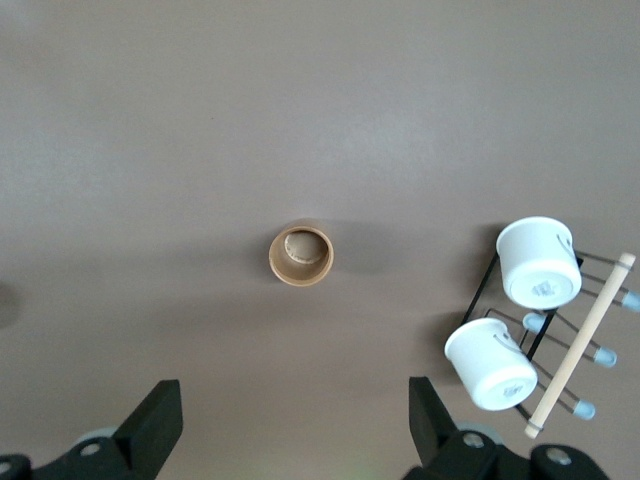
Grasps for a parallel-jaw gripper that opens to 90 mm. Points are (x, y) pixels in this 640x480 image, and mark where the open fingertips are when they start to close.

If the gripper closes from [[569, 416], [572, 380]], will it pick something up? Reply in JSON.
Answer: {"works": true}

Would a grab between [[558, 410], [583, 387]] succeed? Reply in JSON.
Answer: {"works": true}

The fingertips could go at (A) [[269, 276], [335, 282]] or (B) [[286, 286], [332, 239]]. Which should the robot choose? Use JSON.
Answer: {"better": "B", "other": "slips"}

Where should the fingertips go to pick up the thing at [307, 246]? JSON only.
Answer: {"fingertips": [[265, 261], [330, 272]]}

